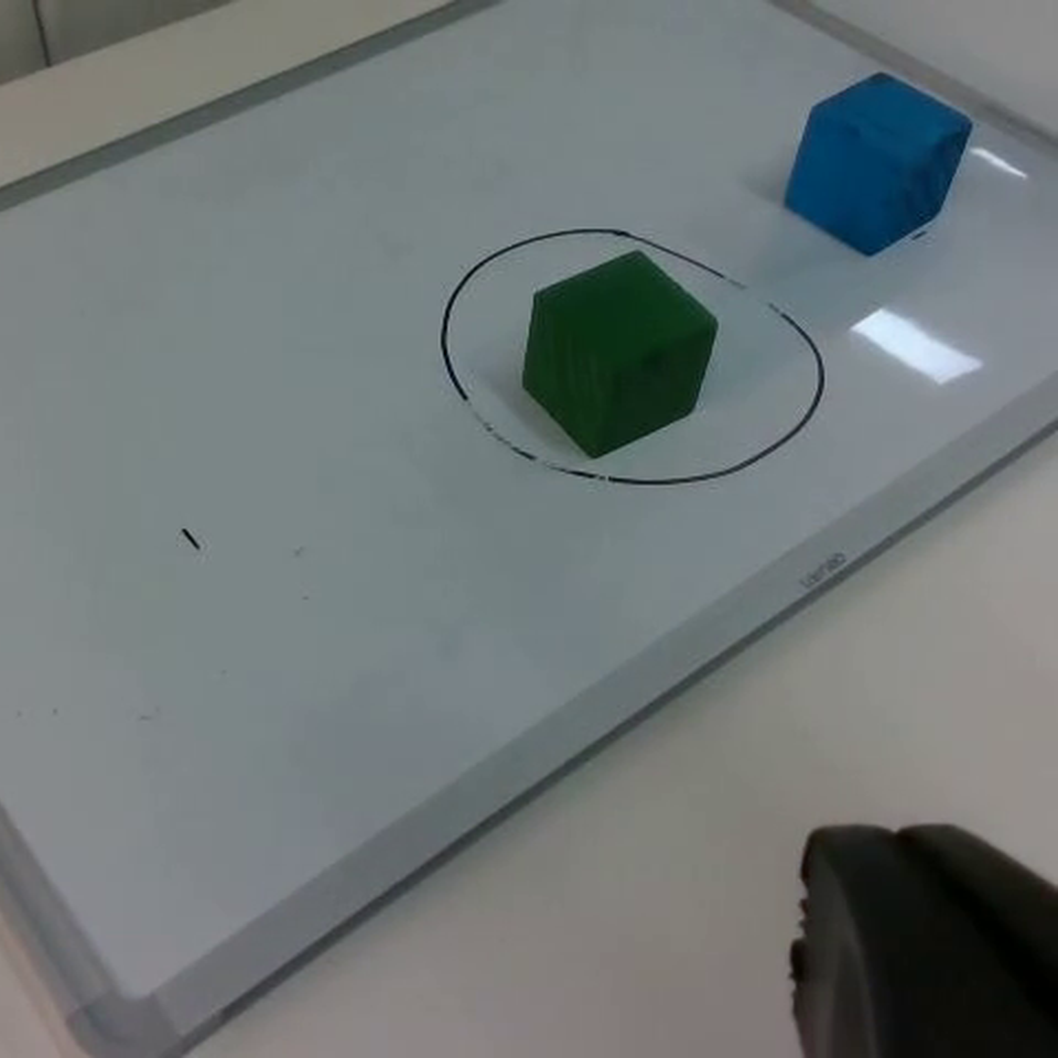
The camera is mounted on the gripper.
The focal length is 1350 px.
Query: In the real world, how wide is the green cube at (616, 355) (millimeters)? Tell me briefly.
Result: Maybe 74 millimeters.
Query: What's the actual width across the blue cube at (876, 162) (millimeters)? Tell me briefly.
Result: Something like 70 millimeters.
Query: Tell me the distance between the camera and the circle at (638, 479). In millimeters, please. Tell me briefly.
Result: Maybe 513 millimeters.
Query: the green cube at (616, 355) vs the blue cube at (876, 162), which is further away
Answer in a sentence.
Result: I think the blue cube.
